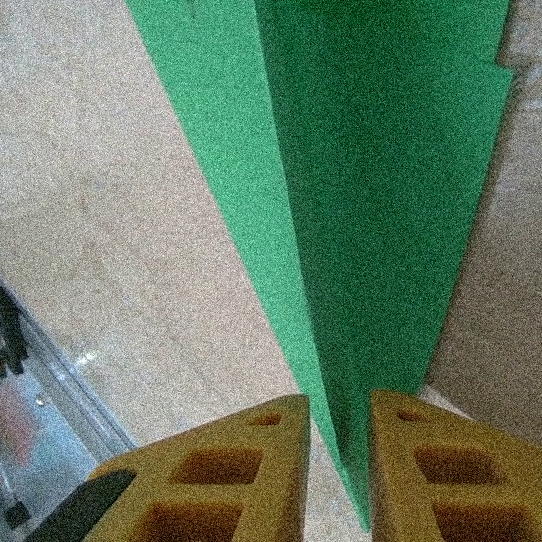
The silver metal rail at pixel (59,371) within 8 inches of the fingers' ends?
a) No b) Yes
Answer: a
